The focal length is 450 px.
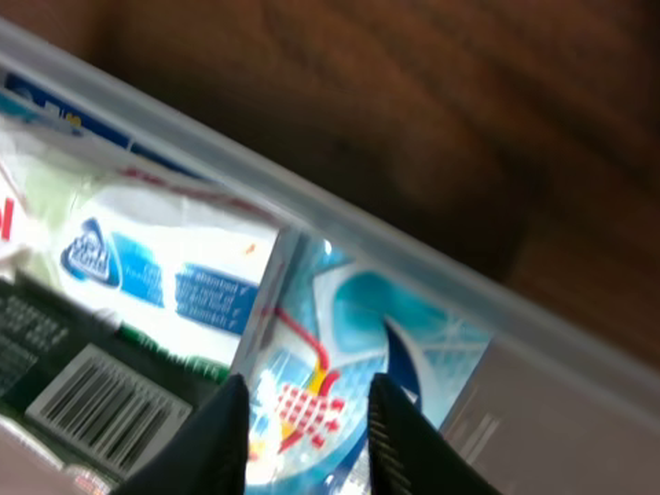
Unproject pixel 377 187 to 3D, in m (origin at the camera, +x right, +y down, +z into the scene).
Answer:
(0.016, -0.021, 0.154)

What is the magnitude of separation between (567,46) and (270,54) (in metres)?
0.095

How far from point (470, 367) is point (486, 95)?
85 millimetres

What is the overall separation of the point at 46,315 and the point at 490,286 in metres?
0.132

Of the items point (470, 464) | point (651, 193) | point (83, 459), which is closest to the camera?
point (83, 459)

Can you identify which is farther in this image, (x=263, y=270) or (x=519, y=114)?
(x=519, y=114)

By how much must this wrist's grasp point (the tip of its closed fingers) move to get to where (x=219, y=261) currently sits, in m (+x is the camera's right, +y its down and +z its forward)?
(-0.021, -0.031, 0.007)

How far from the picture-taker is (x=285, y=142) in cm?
15.7

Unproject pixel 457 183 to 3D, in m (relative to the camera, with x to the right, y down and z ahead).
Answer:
(0.042, -0.021, 0.150)

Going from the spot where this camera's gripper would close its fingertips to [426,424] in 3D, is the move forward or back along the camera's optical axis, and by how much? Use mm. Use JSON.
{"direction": "back", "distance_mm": 23}

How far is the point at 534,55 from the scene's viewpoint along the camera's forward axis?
0.141m

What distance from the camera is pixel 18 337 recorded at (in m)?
0.101

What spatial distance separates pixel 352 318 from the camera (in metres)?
0.131

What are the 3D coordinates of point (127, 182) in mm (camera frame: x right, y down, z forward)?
(-48, -15, 103)

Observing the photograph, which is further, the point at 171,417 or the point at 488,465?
the point at 488,465

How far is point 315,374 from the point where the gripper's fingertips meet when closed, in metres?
0.042

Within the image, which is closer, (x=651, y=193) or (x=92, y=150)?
(x=92, y=150)

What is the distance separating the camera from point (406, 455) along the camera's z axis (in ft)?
0.209

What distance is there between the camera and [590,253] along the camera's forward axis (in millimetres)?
146

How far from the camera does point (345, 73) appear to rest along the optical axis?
151mm

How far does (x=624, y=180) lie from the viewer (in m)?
0.142

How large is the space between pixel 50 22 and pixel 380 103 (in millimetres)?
132

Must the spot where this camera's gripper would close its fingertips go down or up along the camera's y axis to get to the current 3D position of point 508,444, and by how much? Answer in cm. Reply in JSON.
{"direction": "down", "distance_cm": 3.5}

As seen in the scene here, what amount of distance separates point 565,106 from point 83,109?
0.486 ft

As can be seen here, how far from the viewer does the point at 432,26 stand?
145mm

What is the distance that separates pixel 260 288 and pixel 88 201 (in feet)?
0.150

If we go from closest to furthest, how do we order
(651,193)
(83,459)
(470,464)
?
(83,459), (651,193), (470,464)
